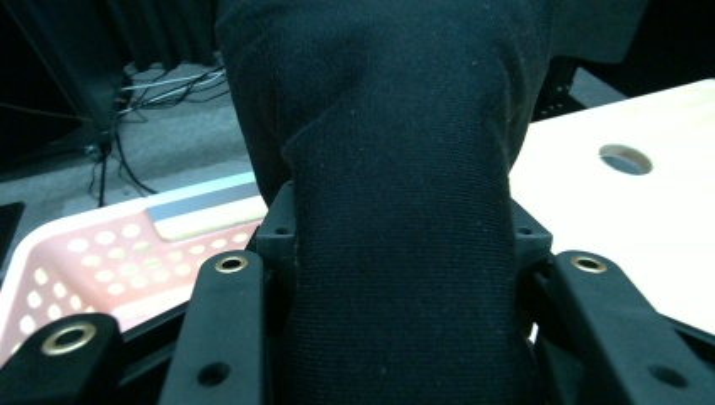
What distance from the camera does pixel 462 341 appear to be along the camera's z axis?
0.06 m

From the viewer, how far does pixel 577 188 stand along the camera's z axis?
0.34 metres

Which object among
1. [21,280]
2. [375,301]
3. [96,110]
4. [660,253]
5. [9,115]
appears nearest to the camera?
[375,301]

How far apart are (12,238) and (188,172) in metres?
0.53

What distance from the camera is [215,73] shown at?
5.968 feet

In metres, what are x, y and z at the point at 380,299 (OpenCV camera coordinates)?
(0.004, 0.018, 0.067)

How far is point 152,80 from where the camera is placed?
179.8 cm

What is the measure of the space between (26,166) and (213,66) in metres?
0.91

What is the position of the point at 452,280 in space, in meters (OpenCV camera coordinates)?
(0.017, 0.014, 0.067)

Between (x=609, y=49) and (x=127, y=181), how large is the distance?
1.69 m

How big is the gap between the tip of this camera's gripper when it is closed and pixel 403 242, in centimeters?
4.5

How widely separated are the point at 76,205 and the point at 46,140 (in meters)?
0.24

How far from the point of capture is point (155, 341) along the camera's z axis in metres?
0.07

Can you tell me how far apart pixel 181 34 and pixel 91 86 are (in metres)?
0.66

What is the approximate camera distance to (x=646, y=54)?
1.10m

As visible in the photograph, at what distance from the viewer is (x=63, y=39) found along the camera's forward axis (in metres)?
1.15

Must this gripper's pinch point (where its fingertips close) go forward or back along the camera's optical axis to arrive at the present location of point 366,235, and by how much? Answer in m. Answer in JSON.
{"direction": "back", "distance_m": 0.044}

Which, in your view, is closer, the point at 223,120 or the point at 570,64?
the point at 570,64

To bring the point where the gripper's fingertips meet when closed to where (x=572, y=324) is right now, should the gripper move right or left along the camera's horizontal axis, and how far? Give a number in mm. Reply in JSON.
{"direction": "right", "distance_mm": 27}

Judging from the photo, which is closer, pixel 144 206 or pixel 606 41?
pixel 144 206

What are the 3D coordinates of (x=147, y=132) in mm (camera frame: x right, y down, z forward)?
(-864, -289, 1495)

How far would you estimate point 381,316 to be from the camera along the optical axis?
0.07 m

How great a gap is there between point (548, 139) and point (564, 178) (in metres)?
0.06

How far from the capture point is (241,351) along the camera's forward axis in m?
0.05

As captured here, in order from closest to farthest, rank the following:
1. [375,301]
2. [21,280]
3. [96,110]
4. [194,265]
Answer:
[375,301], [21,280], [194,265], [96,110]

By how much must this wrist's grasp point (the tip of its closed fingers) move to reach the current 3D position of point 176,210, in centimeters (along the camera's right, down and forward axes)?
(-12.4, -0.3, 11.6)

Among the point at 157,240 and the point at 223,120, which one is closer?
the point at 157,240
